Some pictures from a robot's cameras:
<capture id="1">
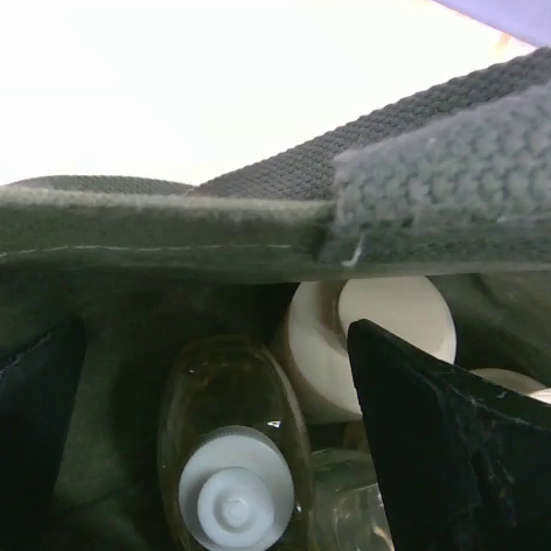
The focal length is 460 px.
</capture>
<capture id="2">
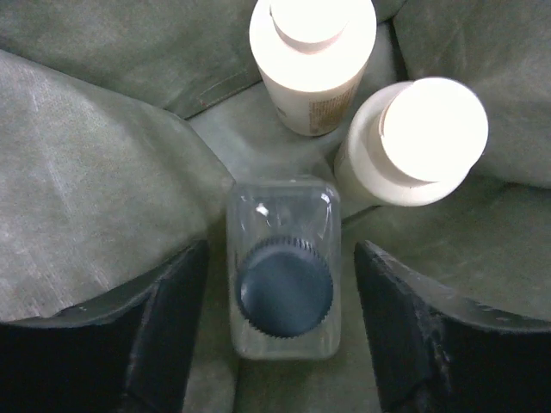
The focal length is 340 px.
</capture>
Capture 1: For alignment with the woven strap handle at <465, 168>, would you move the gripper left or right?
I'd say right.
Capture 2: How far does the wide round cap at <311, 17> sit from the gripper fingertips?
Something like 10.8 cm.
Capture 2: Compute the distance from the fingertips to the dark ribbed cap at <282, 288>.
I'd put it at 3.6 cm.
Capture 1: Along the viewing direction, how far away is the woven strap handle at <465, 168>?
Roughly 6.8 cm.
